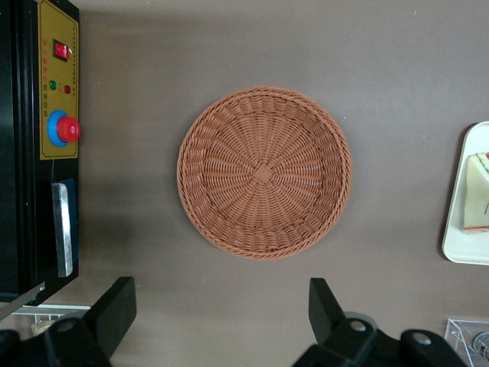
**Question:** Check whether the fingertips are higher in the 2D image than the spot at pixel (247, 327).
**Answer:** yes

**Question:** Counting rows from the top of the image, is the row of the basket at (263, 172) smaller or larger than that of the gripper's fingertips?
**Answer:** smaller

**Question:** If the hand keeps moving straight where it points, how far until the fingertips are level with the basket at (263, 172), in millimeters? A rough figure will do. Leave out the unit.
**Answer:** 379

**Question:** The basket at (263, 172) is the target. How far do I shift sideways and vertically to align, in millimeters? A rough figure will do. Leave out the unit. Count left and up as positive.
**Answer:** (-46, 17)

